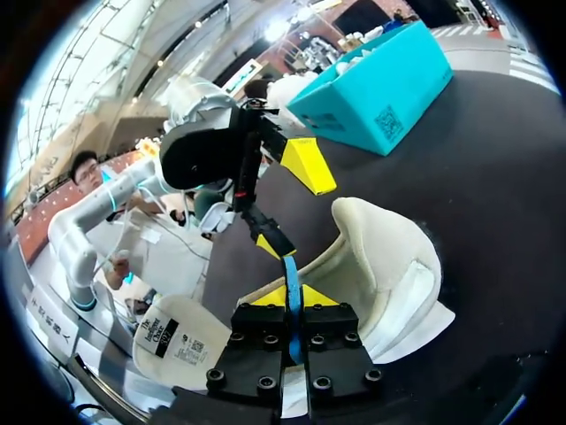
- Distance from point (443, 142) to point (205, 271) in cm? Roughly is fine. Leave out the unit.
= 95
- Distance from point (318, 135) to point (355, 144) in cm? Roughly is fine. Leave out the unit.
= 22
- Distance from point (428, 289) to point (320, 309) in cm? Roughly is fine. Leave out the unit.
= 6
- Which of point (318, 135) and point (443, 142) is at the front, depth-wise?
= point (443, 142)
- Find the depth of point (428, 289). Give it in cm. Roughly is fine. Leave out the unit.
= 8
- camera-to-point (205, 271) minus camera-to-point (320, 309) in cm? Roughly is fine. Leave out the unit.
= 71
